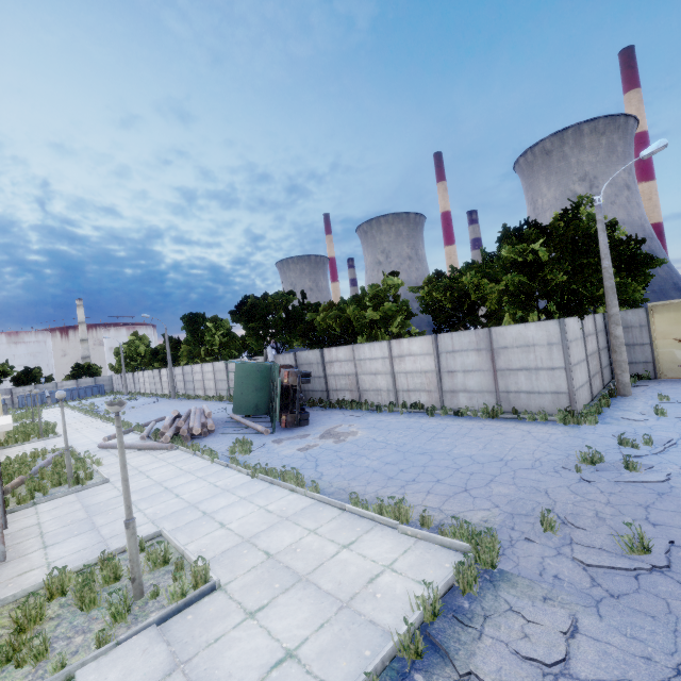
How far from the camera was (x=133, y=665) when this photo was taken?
4.41 m

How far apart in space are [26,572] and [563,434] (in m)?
14.4

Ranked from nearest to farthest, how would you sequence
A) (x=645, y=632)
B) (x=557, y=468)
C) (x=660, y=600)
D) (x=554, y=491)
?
(x=645, y=632), (x=660, y=600), (x=554, y=491), (x=557, y=468)

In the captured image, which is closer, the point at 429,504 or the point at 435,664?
the point at 435,664

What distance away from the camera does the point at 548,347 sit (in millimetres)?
13359

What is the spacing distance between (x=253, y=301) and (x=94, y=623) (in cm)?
2852

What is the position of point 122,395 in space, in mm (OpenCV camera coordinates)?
(-37325, 9400, 58406)

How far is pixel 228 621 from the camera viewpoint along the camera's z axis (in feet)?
16.4

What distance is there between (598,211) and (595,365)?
23.1 feet

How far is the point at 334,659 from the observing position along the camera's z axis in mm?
4180

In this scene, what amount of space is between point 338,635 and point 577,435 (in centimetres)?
991

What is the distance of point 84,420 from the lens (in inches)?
1207

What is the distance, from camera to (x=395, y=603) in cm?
493

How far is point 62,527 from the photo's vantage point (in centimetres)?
895

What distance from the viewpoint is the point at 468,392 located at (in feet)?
52.2

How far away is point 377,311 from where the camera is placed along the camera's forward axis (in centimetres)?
2164

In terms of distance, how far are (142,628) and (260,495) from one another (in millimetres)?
4492

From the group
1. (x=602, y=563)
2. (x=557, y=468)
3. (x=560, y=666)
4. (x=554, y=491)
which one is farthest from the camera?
(x=557, y=468)

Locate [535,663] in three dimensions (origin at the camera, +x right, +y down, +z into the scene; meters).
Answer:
(2.19, 3.62, 3.82)

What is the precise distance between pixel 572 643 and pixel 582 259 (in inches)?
734

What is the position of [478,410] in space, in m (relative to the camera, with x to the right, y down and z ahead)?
(6.31, 3.19, 15.59)

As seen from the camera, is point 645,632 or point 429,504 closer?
point 645,632

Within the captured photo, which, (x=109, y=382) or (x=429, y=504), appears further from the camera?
(x=109, y=382)
